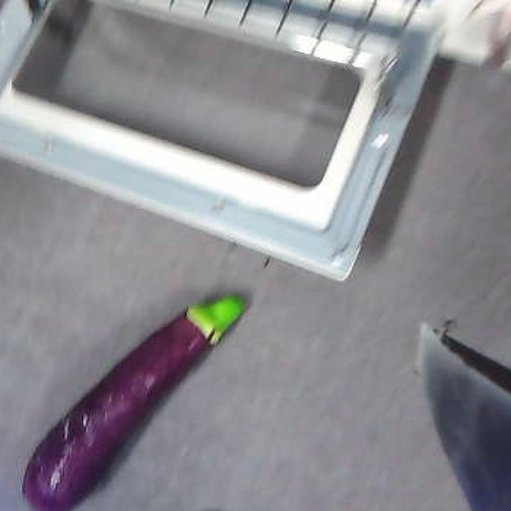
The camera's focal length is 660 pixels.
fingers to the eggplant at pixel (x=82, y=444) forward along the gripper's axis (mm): 200
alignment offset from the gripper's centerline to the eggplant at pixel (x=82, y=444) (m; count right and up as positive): [-0.07, -0.19]
